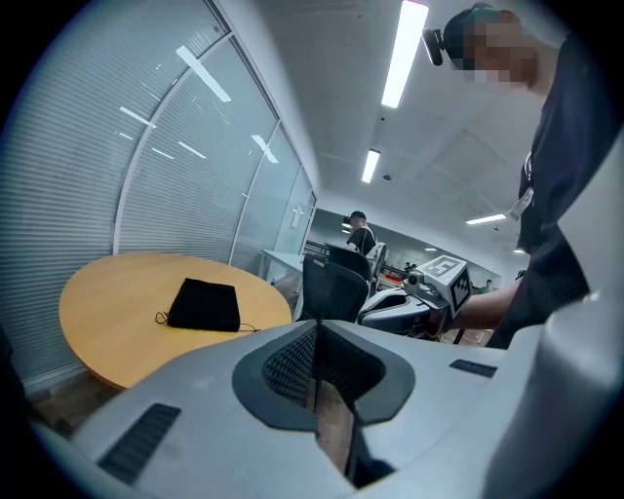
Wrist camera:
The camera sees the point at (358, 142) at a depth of 2.910 metres.
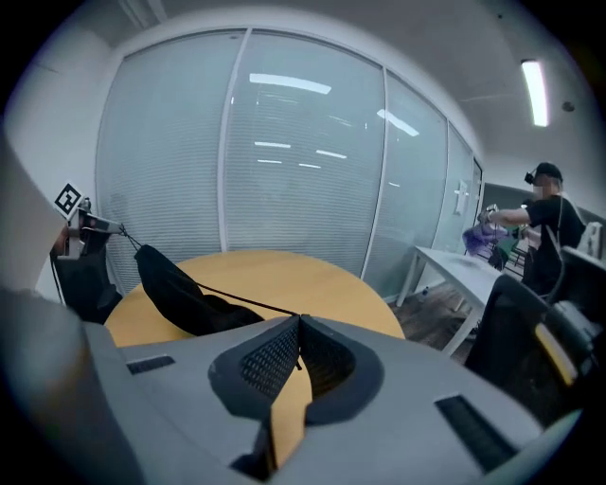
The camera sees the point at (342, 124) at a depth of 0.760 metres.
